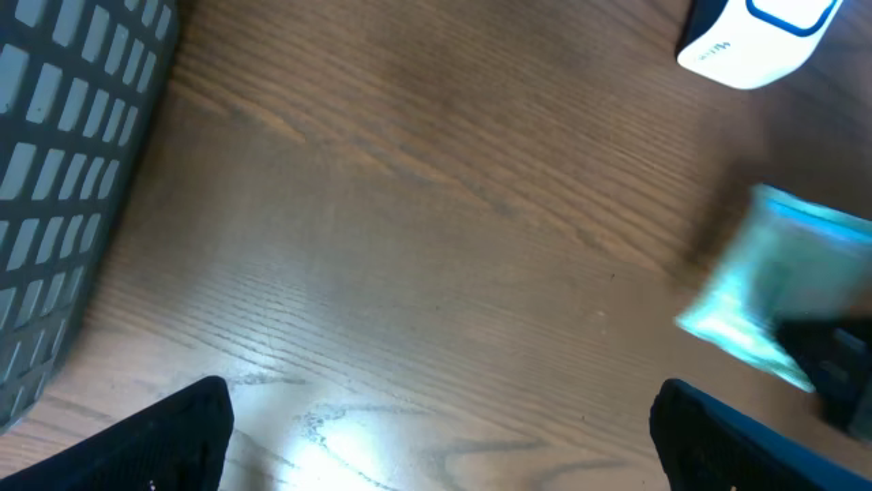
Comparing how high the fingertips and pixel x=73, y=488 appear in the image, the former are higher.
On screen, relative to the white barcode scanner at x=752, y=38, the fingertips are lower.
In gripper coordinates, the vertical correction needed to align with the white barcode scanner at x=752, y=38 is 7 cm up.
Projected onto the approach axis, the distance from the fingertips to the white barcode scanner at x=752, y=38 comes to 32 cm.
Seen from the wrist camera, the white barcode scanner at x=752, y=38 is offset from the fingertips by 25 cm to the right.
